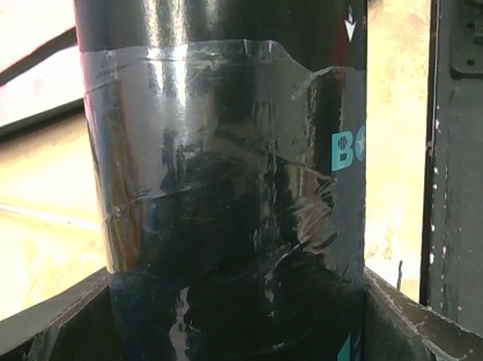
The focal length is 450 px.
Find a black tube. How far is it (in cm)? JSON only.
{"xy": [222, 32], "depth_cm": 7.6}
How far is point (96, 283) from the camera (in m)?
0.12
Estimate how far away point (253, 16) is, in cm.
7.6
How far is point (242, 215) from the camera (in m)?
0.09
